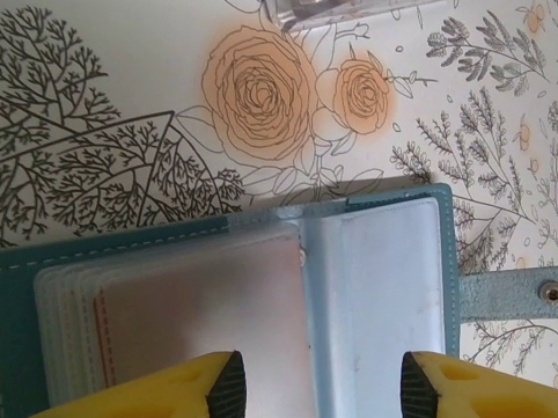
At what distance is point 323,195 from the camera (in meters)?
0.149

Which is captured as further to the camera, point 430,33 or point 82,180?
point 430,33

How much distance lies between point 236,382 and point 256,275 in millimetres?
33

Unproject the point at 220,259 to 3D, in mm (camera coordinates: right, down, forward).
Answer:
(-14, 12, 108)

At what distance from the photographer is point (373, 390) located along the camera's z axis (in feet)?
0.502

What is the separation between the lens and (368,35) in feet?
0.519

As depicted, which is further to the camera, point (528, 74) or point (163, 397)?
point (528, 74)

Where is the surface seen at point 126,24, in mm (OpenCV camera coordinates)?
(-37, -44, 111)

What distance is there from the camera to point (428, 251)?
0.541 ft

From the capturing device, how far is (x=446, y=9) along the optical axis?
184mm

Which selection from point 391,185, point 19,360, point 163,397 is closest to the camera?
point 163,397

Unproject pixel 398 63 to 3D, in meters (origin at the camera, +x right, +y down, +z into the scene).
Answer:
(0.046, -0.055, 0.168)

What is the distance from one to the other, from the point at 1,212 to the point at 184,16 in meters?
0.064

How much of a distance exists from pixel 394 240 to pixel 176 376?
9.6 cm

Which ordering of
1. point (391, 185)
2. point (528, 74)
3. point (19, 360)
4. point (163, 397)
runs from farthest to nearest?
point (528, 74) → point (391, 185) → point (19, 360) → point (163, 397)

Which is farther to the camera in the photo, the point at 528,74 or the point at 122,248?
the point at 528,74

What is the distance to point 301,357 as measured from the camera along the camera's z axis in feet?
0.419

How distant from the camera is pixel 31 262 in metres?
0.096

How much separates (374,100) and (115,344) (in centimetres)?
11.6

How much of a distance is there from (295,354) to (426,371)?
0.182ft

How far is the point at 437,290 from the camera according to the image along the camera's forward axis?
0.169 metres

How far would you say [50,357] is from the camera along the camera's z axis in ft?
0.308

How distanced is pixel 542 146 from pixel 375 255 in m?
0.154
